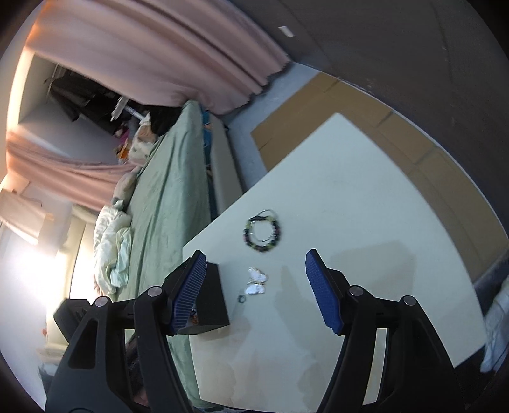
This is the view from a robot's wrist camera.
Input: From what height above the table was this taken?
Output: The lens's height over the table is 8.3 inches.
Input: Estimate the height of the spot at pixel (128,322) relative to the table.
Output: The spot at pixel (128,322) is 7.6 inches above the table.
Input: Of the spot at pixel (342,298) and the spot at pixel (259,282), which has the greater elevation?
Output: Of the spot at pixel (342,298) and the spot at pixel (259,282), the spot at pixel (342,298) is higher.
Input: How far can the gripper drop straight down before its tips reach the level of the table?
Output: To bring its tips level with the table, the hand must descend 4.6 inches.
